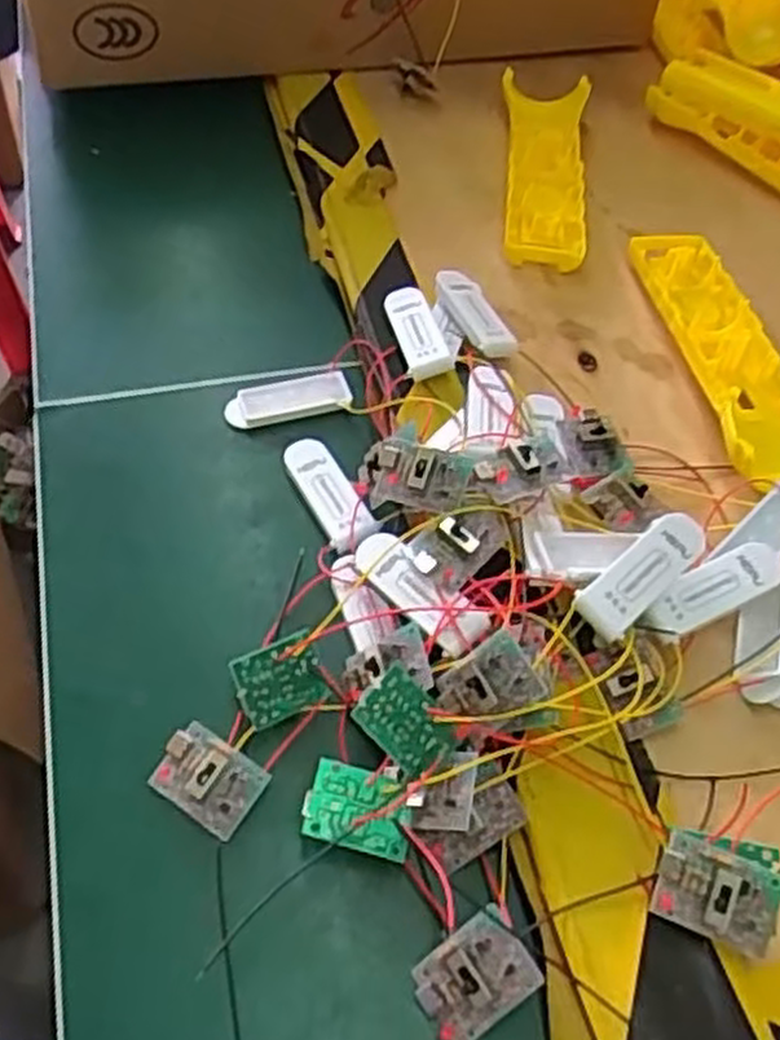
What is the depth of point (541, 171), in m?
0.54
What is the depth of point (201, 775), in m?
0.33
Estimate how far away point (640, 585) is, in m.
0.35
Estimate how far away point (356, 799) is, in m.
0.32
